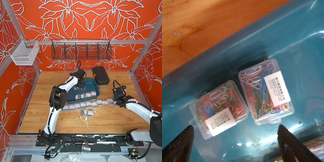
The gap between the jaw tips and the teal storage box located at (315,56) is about 5.4 in.
